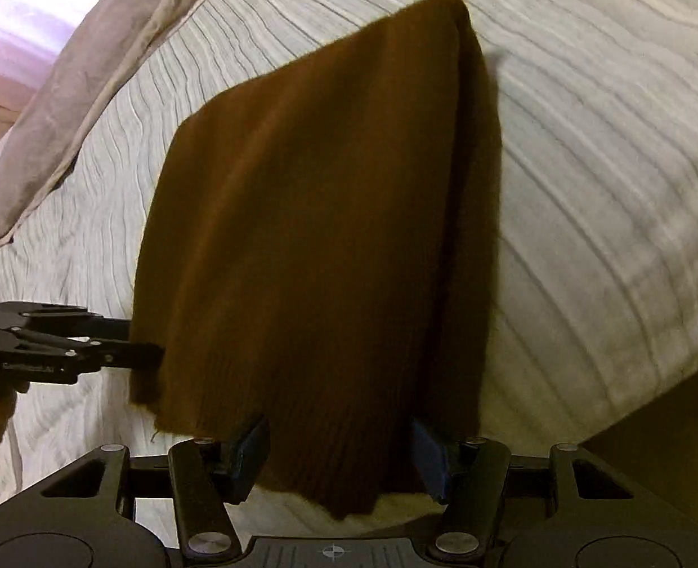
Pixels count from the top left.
point (286, 62)-point (60, 13) closer to camera: Point (286, 62)
point (630, 300) range from camera: 0.161 metres
excess range of point (42, 74) relative to point (538, 56): 1.136 metres
